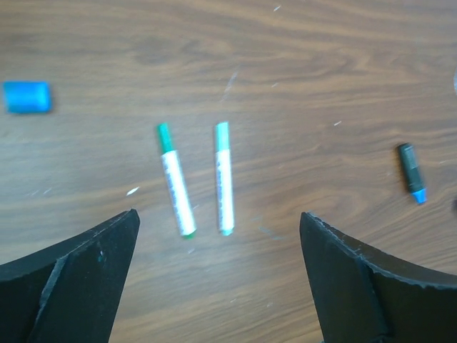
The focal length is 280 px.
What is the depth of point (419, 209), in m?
0.438
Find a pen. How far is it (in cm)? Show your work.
Position in the image: (170, 160)
Opposite edges: (161, 124), (190, 237)
Size in the image = sqrt((190 - 161)^2 + (237 - 124)^2) = 117 px
Physical size: about 12.2 cm
Depth = focal length * physical size / size in the image = 280 * 12.2 / 117 = 29.2 cm
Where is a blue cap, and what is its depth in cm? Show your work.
Position in the image: (26, 96)
Opposite edges: (27, 81), (27, 112)
Size in the image = 112 - 81 = 31 px
Physical size: about 2.7 cm
Depth = focal length * physical size / size in the image = 280 * 2.7 / 31 = 24.4 cm
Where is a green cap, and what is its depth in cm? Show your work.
Position in the image: (162, 128)
Opposite edges: (162, 124), (168, 151)
Size in the image = sqrt((168 - 162)^2 + (151 - 124)^2) = 28 px
Physical size: about 2.9 cm
Depth = focal length * physical size / size in the image = 280 * 2.9 / 28 = 29.0 cm
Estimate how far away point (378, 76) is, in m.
0.411
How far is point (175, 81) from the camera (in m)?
0.296
